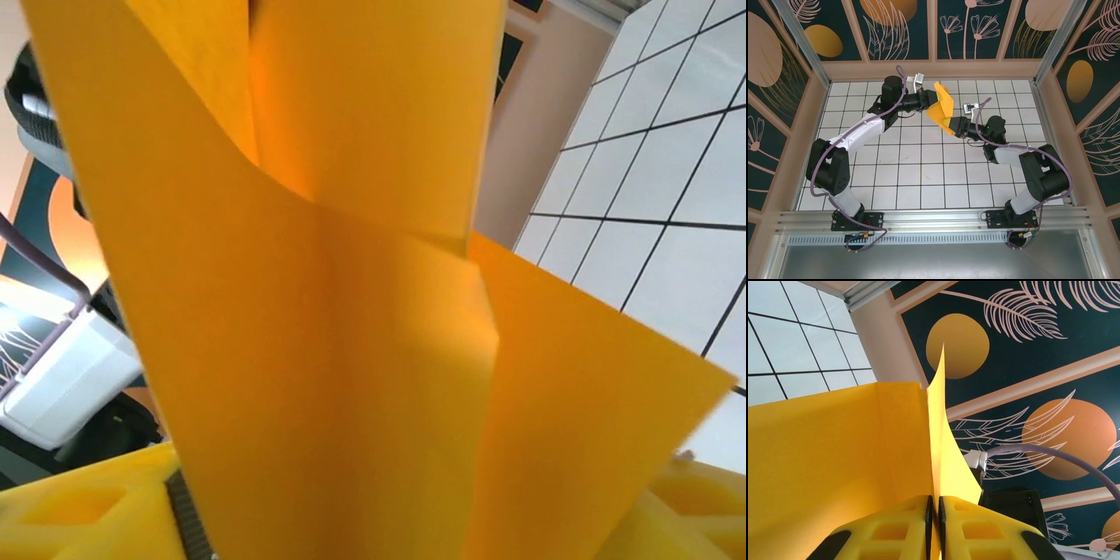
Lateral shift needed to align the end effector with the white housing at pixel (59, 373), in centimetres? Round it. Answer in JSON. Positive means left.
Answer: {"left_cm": 22}
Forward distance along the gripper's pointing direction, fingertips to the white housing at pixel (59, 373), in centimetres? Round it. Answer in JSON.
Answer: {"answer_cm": 19}
